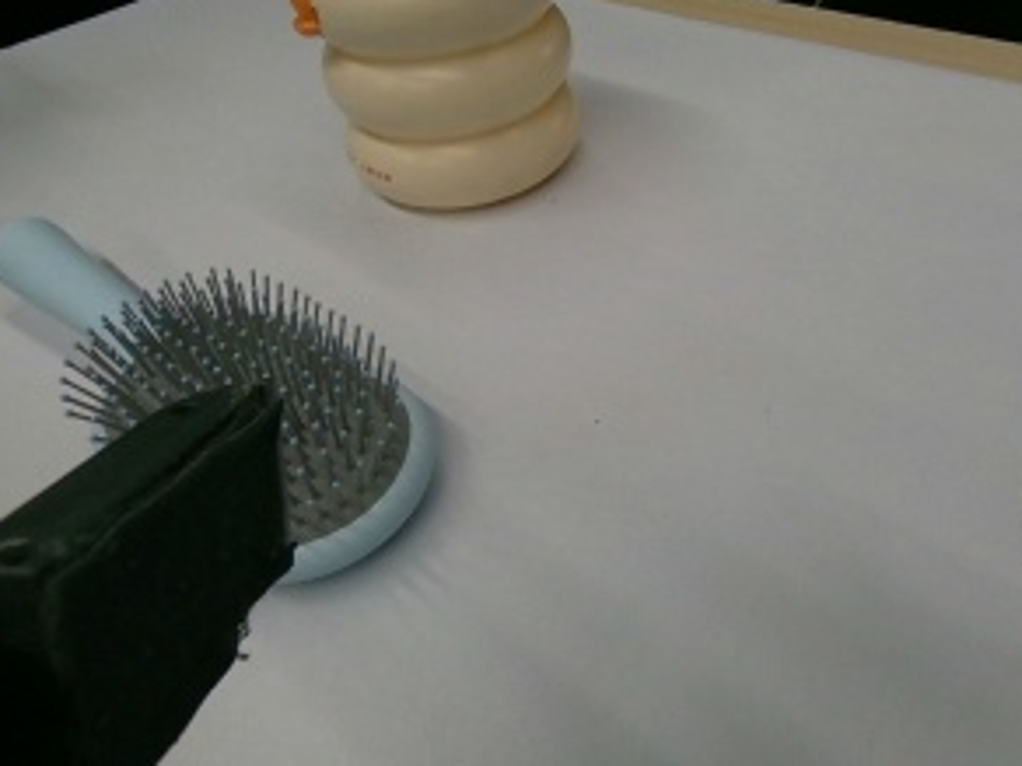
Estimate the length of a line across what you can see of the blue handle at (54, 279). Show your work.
Real size: about 2.7 cm
Edge pixels: (36, 307), (77, 246)
Size in the image = sqrt((77 - 36)^2 + (307 - 246)^2) = 73 px
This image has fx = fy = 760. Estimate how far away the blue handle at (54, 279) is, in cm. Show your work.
Distance = focal length * real size / size in the image = 760 * 2.7 / 73 = 28.1 cm
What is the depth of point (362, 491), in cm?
19.7
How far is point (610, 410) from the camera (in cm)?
23.3
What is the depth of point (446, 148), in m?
0.295
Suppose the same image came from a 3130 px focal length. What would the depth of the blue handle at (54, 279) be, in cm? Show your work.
Distance = focal length * real size / size in the image = 3130 * 2.7 / 73 = 115.8 cm
